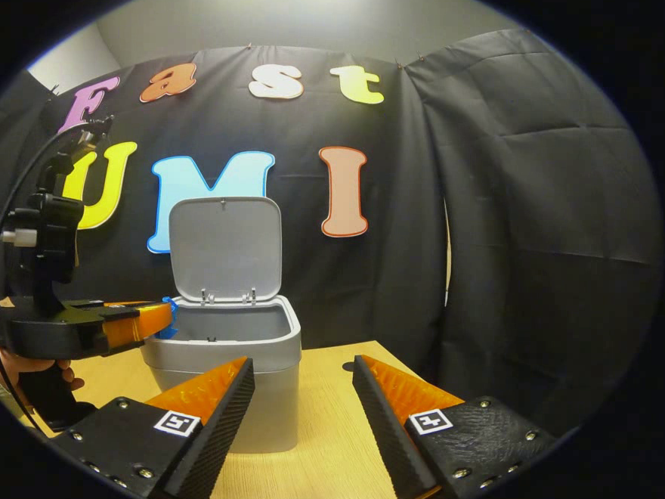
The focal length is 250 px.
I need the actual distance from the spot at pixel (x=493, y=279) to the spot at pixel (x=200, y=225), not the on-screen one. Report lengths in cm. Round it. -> Roughly 71 cm.
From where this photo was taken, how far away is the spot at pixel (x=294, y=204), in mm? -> About 602 mm from the camera.
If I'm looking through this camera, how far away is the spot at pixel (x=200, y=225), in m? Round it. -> Estimated at 0.33 m.
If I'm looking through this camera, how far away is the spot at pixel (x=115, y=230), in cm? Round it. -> It's roughly 45 cm from the lens.
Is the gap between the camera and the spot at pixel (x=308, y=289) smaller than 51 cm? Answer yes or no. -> No
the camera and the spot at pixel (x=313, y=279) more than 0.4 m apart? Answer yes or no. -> Yes
